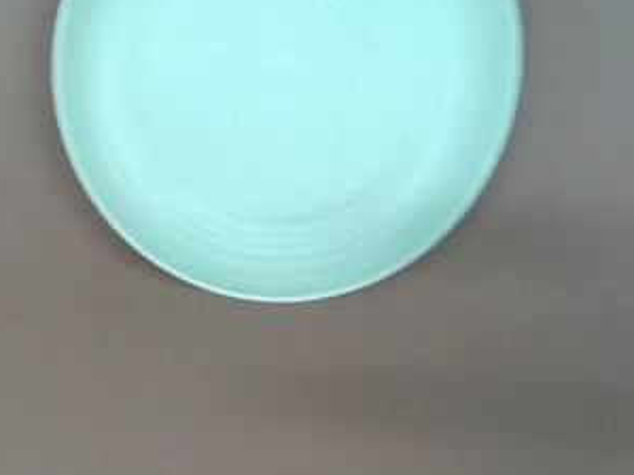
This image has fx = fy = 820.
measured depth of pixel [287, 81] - 43.3 cm
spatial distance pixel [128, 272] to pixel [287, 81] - 13.2 cm
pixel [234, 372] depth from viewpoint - 46.6 cm
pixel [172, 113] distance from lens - 42.8 cm
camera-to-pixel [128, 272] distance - 44.7 cm
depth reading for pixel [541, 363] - 48.6 cm
